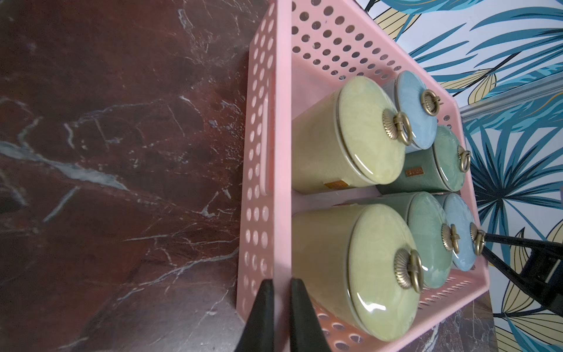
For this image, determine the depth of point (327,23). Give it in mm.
It's roughly 184mm from the lens.
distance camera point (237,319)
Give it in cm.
15.6cm, roughly.
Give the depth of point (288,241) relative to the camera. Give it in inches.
3.8in, roughly.
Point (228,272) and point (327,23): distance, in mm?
Roughly 223mm in a straight line.
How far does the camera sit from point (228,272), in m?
Somewhere near 0.158m.
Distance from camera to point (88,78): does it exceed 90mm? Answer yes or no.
yes
